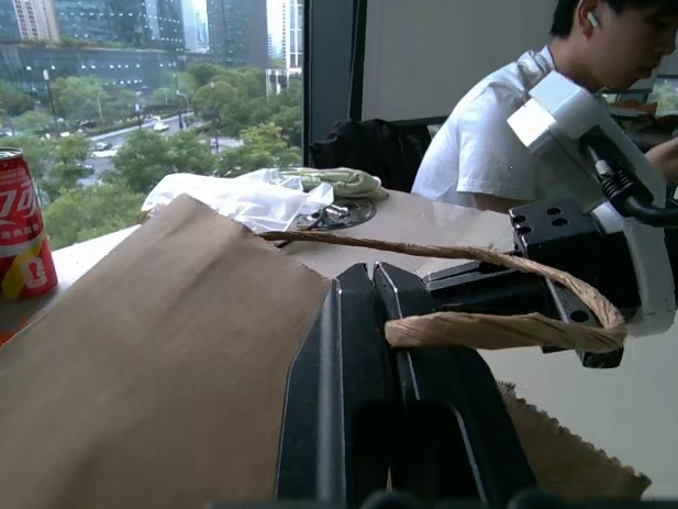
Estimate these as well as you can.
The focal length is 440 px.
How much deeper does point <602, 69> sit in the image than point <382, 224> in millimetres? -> 172
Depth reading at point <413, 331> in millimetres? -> 65
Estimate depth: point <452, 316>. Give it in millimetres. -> 67
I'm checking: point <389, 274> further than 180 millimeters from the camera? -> no
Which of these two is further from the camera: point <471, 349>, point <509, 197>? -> point <509, 197>
